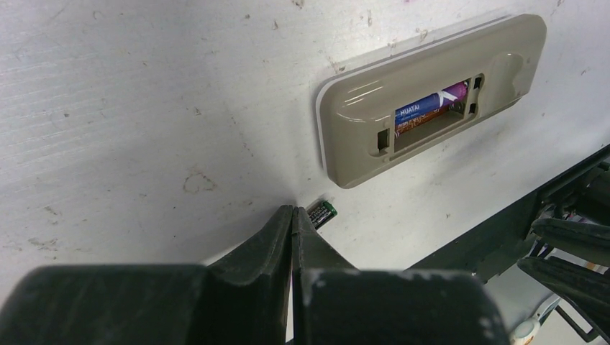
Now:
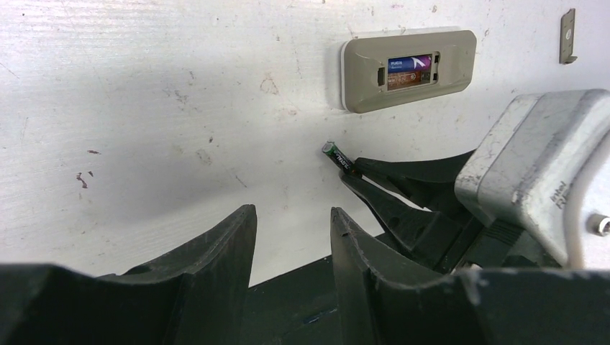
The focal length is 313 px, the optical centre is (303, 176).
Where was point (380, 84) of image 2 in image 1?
[383, 148]
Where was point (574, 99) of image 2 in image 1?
moved
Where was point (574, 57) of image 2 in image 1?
out of view
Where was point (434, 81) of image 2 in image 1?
[471, 115]
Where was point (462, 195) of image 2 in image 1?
moved
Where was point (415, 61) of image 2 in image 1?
[441, 96]
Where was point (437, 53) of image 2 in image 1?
[480, 75]
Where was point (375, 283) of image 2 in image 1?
on the gripper
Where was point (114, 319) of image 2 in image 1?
on the gripper
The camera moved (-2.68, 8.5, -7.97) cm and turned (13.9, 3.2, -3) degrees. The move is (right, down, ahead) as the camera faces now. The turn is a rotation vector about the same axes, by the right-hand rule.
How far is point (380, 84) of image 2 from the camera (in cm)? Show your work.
Match in image 1: (383, 148)
Lens distortion: small
Corrected for the turn = (383, 148) rotated by (-13.9, -3.2, 3) degrees = (365, 228)
Disparity in y = 228 - 84 = 144 px
Pixels from centre = 228 - 176 = 52 px
Depth = (focal length * move down - pixels from centre * move ahead) / disparity = (313 * 8.5 - 52 * (-7.97)) / 144 = (2660.5 - (-414.44)) / 144 = 3074.94 / 144 = 21.4 cm
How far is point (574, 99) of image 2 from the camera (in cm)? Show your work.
Match in image 1: it moved, so can't triangulate
Depth: about 8.1 cm
